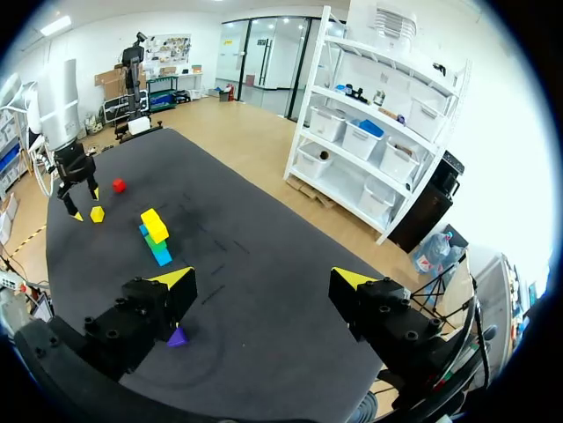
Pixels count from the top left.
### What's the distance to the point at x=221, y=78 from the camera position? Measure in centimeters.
Roughly 368.8cm

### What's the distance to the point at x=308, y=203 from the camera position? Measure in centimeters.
Roughly 167.4cm

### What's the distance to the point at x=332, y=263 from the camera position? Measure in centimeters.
Roughly 40.4cm

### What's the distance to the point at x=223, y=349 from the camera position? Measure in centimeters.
Roughly 23.8cm

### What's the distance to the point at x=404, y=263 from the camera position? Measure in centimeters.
Roughly 130.4cm

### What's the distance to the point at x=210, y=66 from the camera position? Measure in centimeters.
Roughly 331.9cm

